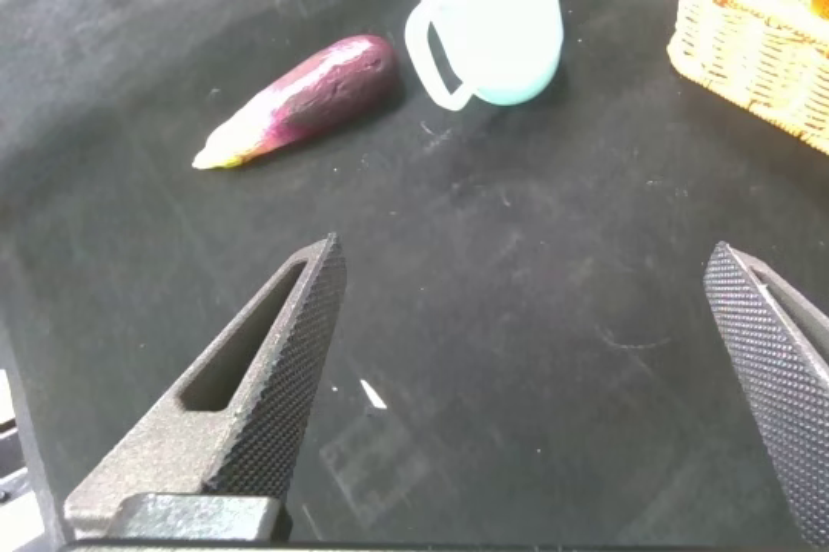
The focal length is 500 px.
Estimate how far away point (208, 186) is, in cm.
36.9
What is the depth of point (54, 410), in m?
0.326
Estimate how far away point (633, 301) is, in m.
0.258
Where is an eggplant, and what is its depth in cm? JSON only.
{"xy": [346, 77], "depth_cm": 33.0}
